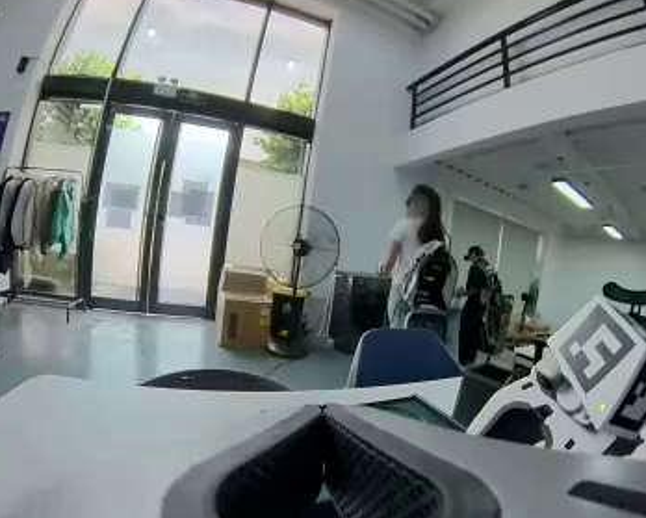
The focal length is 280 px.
Check: the surface at [268, 138] nearer than 300 centimetres to camera? Return a boolean.
False

What's the distance from my viewpoint to the surface at [344, 242]? Roughly is fine. Write numbers in words.
Three hundred eighty-four centimetres.

How far does the surface at [303, 65] lie from the point of view of this shot? Roughly is fine. Write numbers in words.
Three hundred seventy-one centimetres.

In terms of distance from the camera, does the surface at [559, 117] exceed the surface at [240, 138]? Return a boolean.
False

So how far away from us is the surface at [483, 47] in this picture? Roughly is fine. Write numbers in words.
Two hundred seventy centimetres.

